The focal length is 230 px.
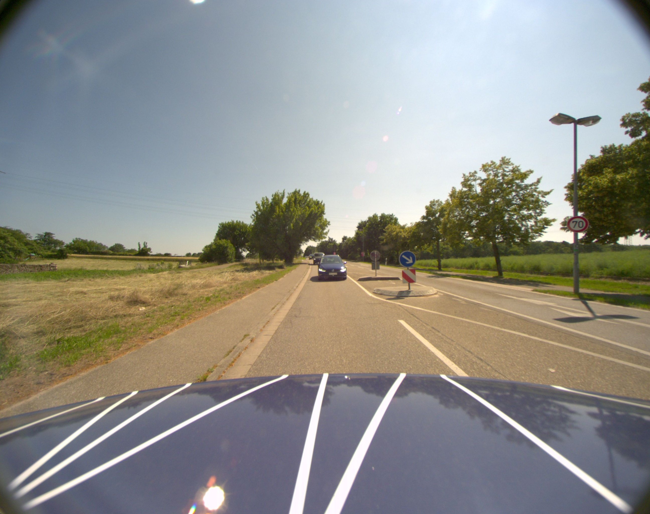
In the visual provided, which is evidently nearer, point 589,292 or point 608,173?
point 608,173

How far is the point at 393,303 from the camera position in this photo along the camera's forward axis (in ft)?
25.5

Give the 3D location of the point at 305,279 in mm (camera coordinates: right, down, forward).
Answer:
(-1443, 1400, 15698)

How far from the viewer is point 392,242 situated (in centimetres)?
3784

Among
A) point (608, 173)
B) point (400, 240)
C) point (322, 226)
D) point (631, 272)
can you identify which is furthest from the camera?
point (322, 226)

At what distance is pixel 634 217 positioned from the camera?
7.48m

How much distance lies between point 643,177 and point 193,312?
1594cm

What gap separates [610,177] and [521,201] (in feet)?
28.6

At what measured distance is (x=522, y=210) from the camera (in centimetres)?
1616

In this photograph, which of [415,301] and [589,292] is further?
[589,292]

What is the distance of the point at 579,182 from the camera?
10.9 meters

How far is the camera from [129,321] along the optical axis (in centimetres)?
542

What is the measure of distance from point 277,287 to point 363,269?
47.0 feet

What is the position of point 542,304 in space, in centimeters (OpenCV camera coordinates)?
(675, 141, 712)

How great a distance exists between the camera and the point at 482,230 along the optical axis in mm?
15289

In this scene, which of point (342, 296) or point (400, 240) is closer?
point (342, 296)

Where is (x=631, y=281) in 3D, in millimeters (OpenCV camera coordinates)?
(19369, 1400, 14474)

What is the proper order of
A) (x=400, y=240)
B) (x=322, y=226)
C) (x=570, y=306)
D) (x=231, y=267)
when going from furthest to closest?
(x=231, y=267) > (x=322, y=226) > (x=400, y=240) > (x=570, y=306)

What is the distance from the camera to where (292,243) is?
125 feet

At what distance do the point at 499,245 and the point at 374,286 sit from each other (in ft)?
38.5

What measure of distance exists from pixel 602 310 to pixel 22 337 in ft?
44.0

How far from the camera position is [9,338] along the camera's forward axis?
13.8ft

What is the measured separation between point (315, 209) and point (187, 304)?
3161 centimetres
